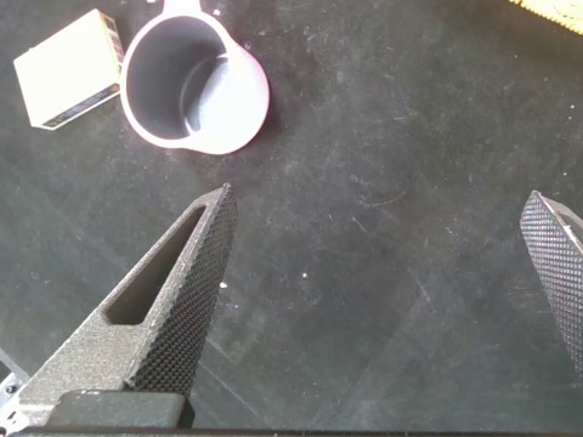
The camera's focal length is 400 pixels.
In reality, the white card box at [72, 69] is 0.067 m wide.
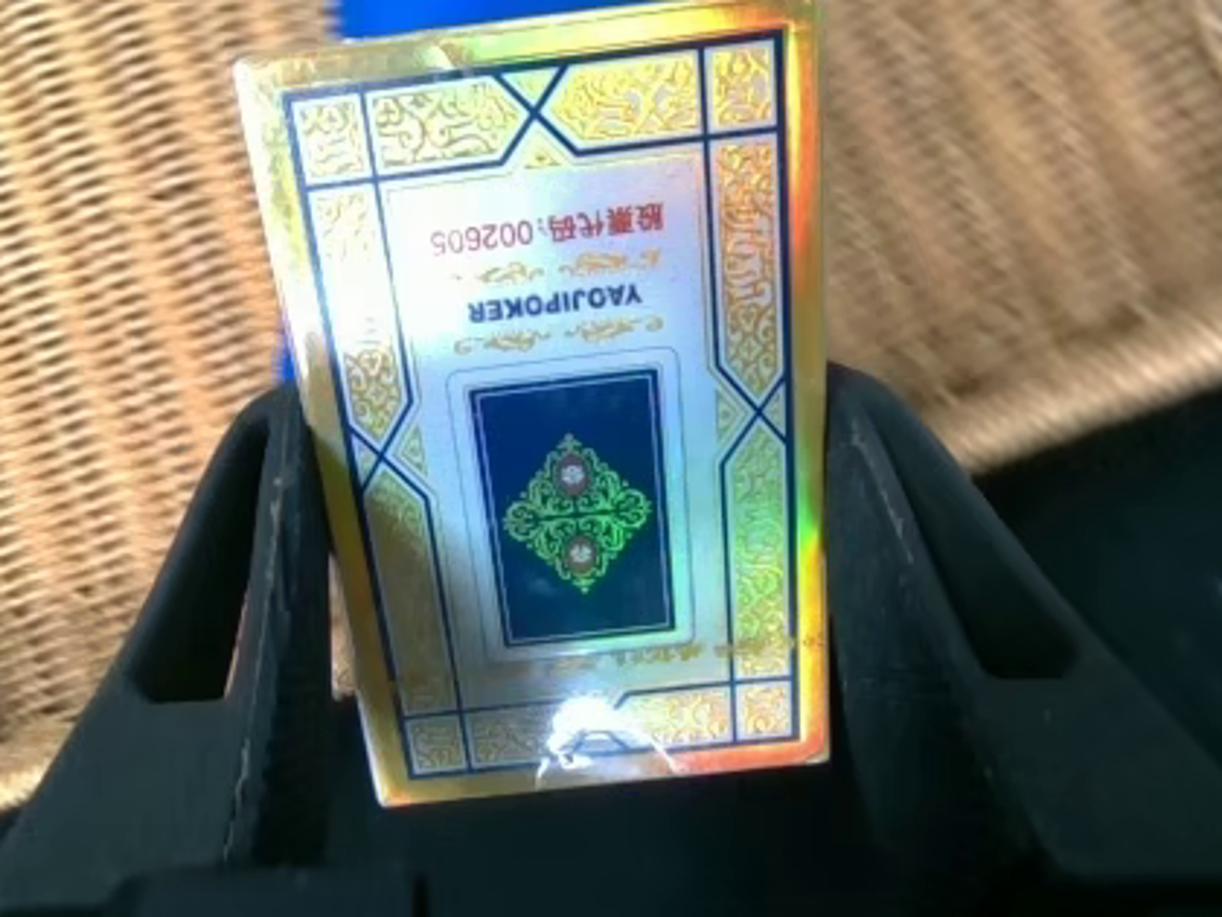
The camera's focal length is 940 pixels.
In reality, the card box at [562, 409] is 0.057 m wide.
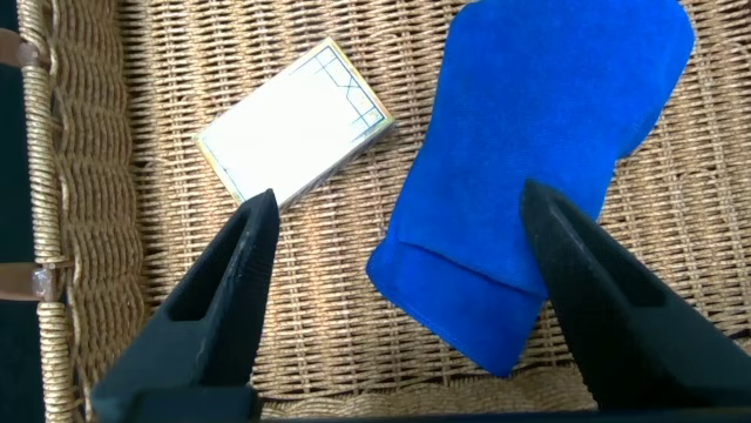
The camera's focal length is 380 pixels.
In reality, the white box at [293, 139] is 0.064 m wide.
